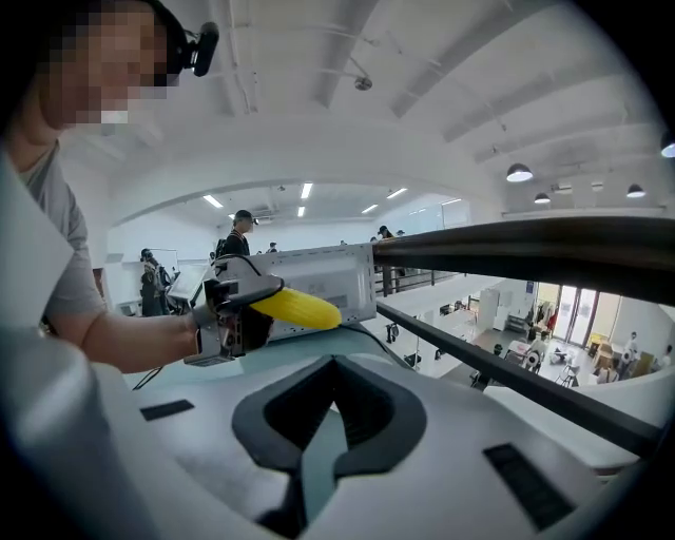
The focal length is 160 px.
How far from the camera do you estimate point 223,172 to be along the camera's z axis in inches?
66.80

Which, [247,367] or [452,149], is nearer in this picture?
[247,367]

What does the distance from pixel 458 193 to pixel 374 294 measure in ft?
14.520

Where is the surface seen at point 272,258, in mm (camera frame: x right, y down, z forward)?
(-166, -35, 382)

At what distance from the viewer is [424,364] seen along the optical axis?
2.985 meters

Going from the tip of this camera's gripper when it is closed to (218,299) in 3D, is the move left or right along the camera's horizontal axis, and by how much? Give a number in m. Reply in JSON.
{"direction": "left", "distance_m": 0.169}

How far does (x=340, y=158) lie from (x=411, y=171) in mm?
1460

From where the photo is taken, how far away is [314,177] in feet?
6.852

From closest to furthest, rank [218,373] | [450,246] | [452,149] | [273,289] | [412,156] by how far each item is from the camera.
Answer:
[273,289] → [450,246] → [218,373] → [412,156] → [452,149]

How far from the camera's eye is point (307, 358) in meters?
0.346

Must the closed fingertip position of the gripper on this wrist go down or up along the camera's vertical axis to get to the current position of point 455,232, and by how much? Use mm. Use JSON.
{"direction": "up", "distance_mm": 119}

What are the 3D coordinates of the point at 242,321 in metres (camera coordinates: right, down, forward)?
(-0.160, 0.080, 0.233)

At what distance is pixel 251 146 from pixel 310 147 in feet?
2.854

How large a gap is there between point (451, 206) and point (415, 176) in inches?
111.95

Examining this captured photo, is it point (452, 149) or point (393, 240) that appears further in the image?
point (452, 149)

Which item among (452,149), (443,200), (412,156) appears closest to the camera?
(412,156)

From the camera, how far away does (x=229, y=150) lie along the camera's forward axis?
1.669m

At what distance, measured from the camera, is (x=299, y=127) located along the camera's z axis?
191.1 cm

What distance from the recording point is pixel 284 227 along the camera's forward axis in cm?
544.3

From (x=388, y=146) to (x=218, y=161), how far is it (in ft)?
9.239

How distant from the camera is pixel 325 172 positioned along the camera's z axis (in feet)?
6.965

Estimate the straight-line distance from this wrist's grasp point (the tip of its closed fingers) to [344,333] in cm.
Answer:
36.4

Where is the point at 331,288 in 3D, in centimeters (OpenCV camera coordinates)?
(-1.9, 4.0, 41.1)

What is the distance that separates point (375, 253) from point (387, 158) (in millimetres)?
2882

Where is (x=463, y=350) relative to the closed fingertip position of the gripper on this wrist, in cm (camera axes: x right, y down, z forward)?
(25.3, 10.0, 14.1)

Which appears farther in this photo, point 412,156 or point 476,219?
point 476,219

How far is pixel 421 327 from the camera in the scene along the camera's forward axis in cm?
36.5
